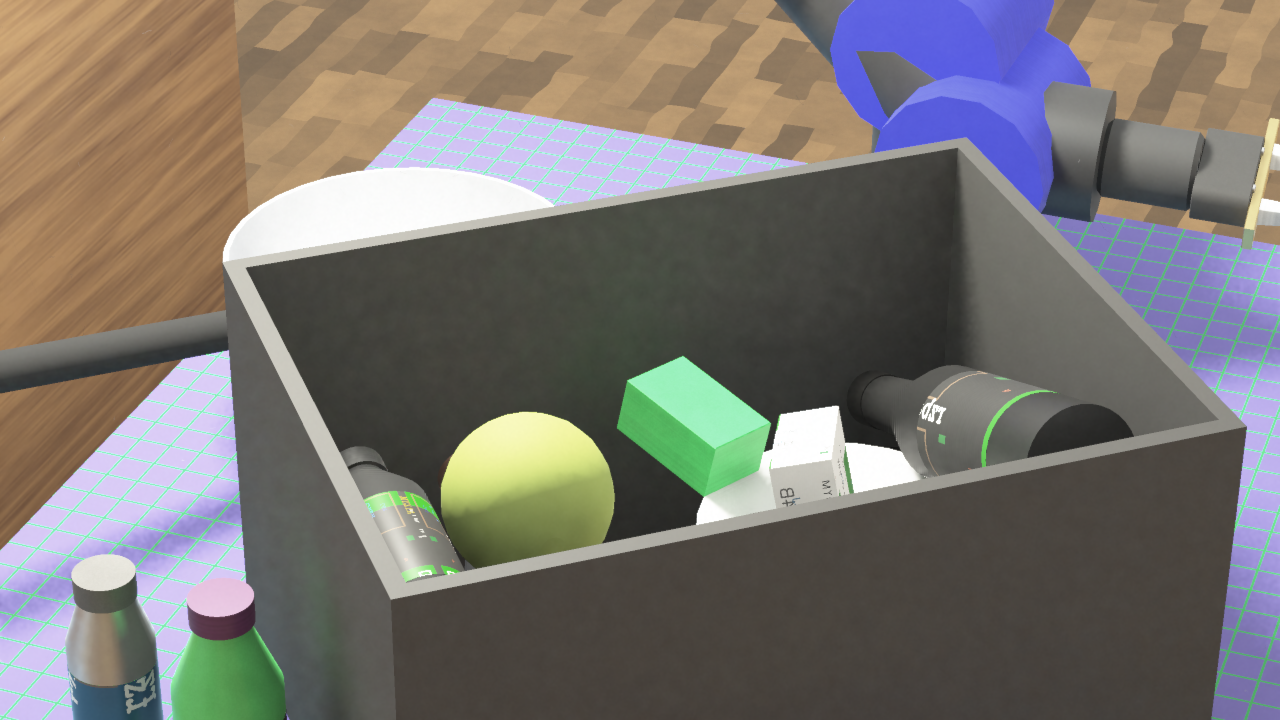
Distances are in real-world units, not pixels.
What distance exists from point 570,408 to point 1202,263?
0.528 meters

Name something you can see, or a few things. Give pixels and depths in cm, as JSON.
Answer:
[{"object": "block", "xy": [693, 426], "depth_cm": 156.6}]

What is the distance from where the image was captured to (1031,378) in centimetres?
162.1

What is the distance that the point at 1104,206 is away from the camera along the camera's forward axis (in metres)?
3.810

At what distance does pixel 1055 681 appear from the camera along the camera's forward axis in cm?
146.6

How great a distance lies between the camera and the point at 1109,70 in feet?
13.537

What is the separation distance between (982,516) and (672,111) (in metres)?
2.651

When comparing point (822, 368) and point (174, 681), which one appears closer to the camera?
point (174, 681)

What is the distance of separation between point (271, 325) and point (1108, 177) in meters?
0.556

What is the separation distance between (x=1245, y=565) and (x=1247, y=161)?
0.248m

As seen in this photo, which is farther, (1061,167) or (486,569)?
(1061,167)

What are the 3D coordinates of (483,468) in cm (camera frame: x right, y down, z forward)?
(-7.1, 4.9, 144.1)

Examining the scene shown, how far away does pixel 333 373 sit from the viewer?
159.5 cm

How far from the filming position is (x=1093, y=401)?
1555 mm

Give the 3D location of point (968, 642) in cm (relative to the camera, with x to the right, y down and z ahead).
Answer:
(14.9, 12.8, 143.5)

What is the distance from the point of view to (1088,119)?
181.1cm

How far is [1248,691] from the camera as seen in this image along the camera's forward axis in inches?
63.85

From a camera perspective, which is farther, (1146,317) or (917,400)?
(1146,317)
